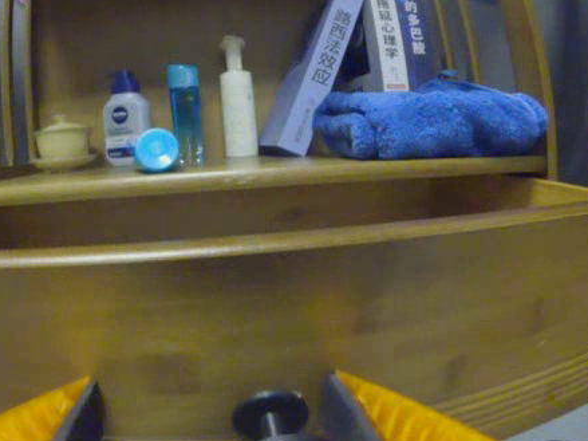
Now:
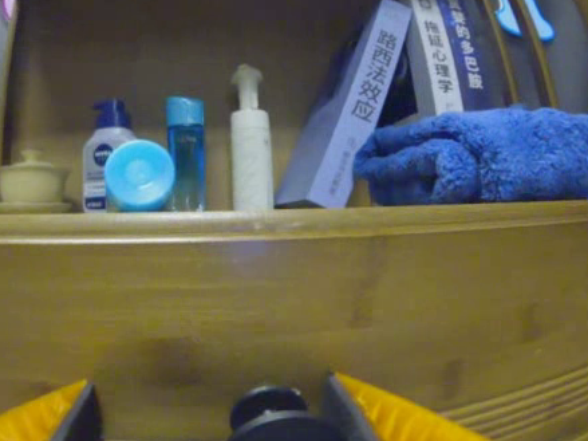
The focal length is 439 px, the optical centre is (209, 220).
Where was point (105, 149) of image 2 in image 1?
[120, 111]
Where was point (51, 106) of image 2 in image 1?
[69, 72]
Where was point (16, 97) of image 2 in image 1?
[40, 67]
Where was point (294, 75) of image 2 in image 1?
[273, 34]
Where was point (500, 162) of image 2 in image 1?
[388, 134]
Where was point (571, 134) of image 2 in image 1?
[451, 112]
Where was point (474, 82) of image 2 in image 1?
[418, 49]
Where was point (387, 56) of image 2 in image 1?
[342, 31]
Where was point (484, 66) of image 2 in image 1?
[427, 35]
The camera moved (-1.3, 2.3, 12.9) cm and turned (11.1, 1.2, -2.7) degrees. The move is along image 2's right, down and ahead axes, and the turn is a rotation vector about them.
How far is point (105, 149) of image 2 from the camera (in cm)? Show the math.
Match in image 1: (120, 111)
Lens distortion: too large to triangulate
Depth: about 43.0 cm
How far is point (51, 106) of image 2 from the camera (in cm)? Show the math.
Match in image 1: (69, 72)
Lens distortion: too large to triangulate
Depth: about 50.8 cm
